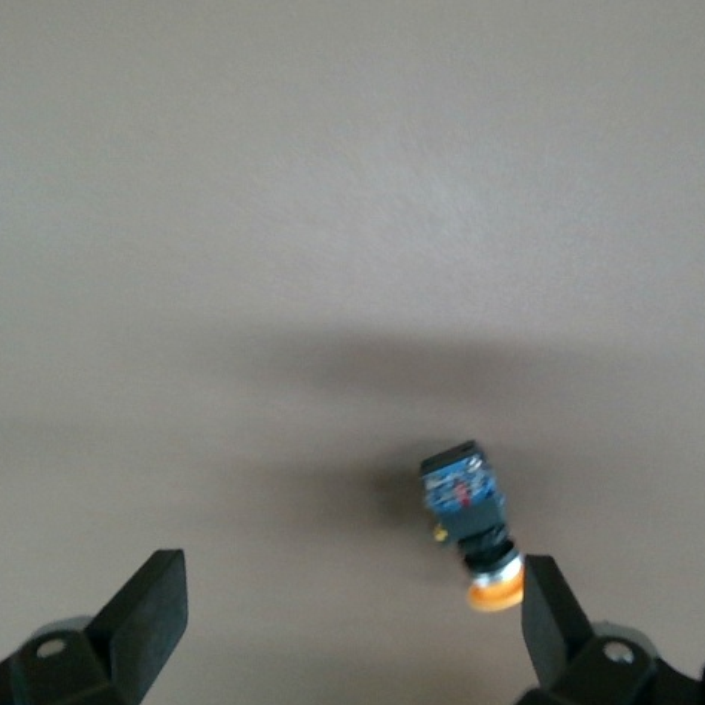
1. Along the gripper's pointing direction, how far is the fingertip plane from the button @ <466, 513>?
Approximately 0.12 m.
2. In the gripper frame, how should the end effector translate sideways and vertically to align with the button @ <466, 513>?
Right by 0.05 m, down by 0.03 m.
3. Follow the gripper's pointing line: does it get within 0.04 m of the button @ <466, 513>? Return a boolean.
False
